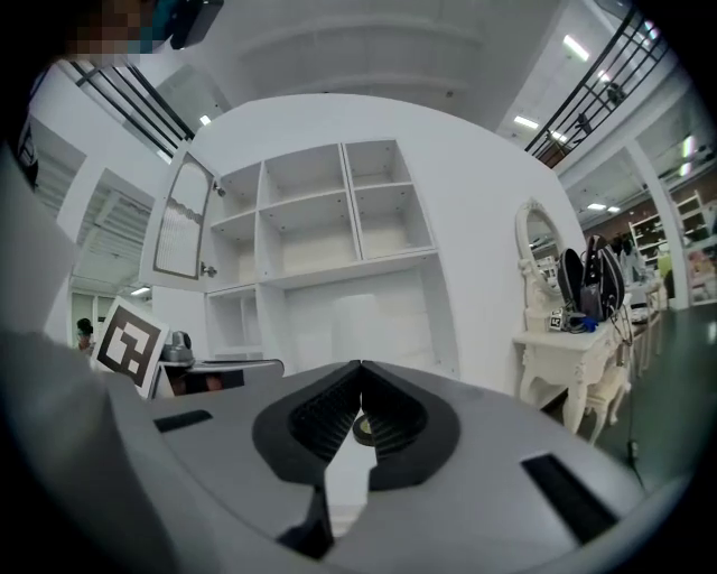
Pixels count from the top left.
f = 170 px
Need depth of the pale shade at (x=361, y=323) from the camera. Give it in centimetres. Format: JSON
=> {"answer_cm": 38.8}
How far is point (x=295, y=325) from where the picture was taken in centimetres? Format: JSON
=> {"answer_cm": 83.4}
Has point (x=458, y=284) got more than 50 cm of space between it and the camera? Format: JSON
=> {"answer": true}
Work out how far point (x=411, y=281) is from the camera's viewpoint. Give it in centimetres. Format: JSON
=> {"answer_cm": 86.2}
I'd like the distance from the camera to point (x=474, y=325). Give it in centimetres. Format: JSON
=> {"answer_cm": 83.9}
